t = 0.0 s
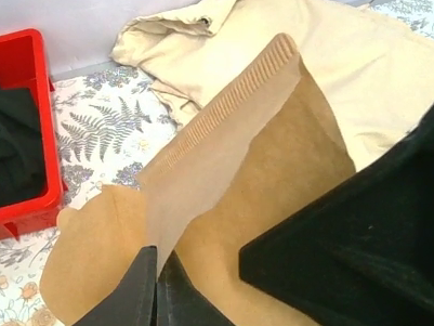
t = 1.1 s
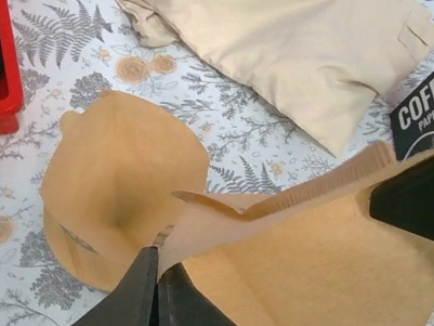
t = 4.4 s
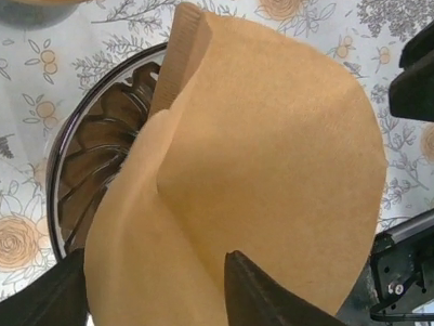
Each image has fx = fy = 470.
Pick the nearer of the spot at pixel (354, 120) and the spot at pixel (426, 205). spot at pixel (354, 120)
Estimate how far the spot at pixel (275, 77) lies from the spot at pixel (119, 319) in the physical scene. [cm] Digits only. 8.3
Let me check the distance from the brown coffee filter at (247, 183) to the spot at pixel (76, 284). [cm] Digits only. 5.9
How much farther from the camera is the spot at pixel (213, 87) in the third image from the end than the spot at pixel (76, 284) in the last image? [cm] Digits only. 49.4
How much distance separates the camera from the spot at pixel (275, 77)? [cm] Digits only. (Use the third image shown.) 13.7
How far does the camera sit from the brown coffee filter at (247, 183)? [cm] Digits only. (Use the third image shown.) 14.4
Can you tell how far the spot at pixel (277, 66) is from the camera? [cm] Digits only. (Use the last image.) 13.7
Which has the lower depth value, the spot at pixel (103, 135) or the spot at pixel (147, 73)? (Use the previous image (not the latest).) spot at pixel (103, 135)
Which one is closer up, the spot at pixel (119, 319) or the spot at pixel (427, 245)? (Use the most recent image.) spot at pixel (119, 319)
